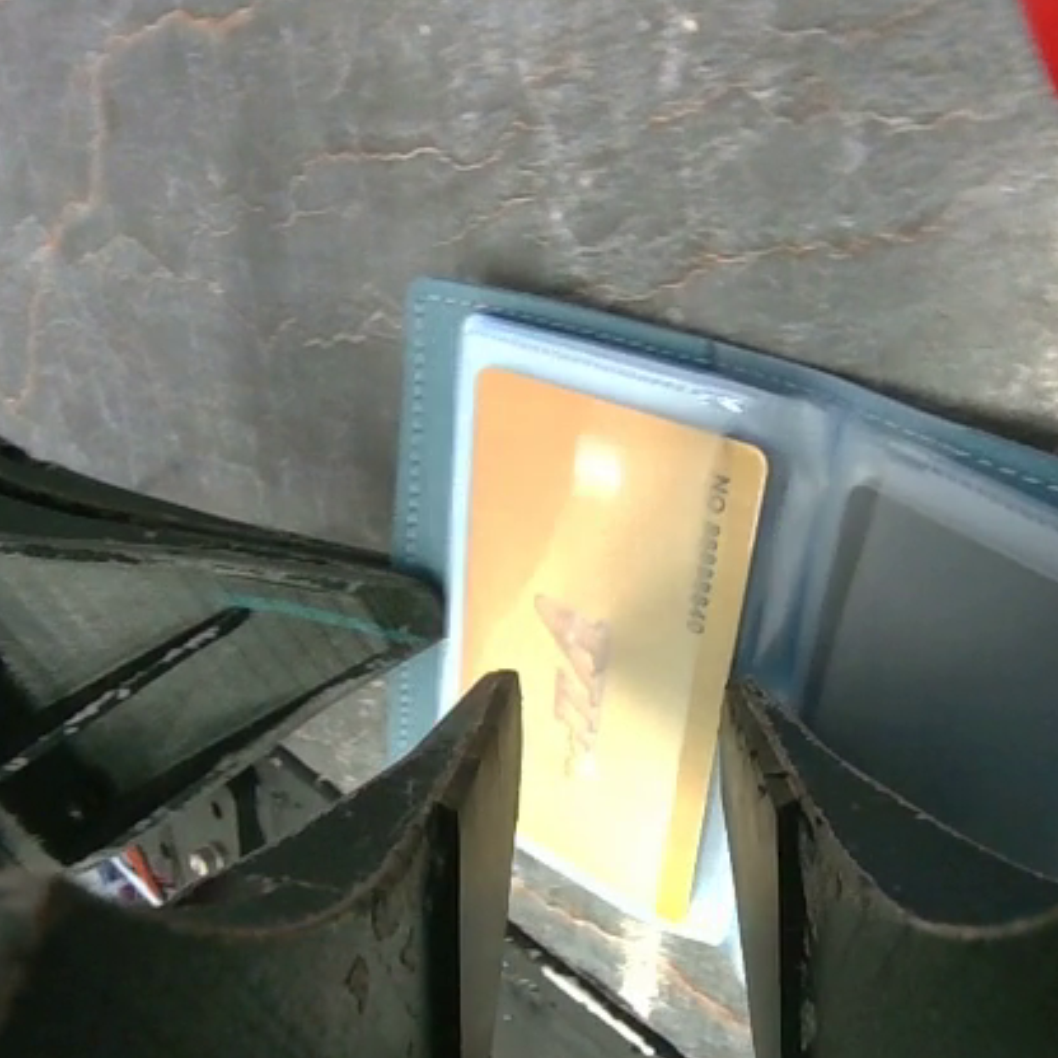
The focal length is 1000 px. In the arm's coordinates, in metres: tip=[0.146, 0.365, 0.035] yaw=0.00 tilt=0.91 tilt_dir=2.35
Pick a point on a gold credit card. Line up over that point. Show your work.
Gold credit card: at (616, 515)
Going straight down, the gripper lands at: (653, 682)
Error right in the image ≈ -0.005 m
Error up in the image ≈ 0.027 m
Image right, in the arm's axes = (cos(yaw), sin(yaw)) = (cos(0.00), sin(0.00)) = (1.000, 0.000)
Image up, in the arm's axes = (-sin(yaw), cos(yaw)) = (0.000, 1.000)
Move = error right × image right + error up × image up = -0.005 × (1.000, 0.000) + 0.027 × (0.000, 1.000) = (-0.005, 0.027) m
Goal = tip + move = (0.146, 0.365) + (-0.005, 0.027) = (0.141, 0.392) m
Distance to move = √((-0.005)² + 0.027²) = 0.027 m
Lined up before the move (within 0.02 m)? 0.027 ≥ 0.02, so no
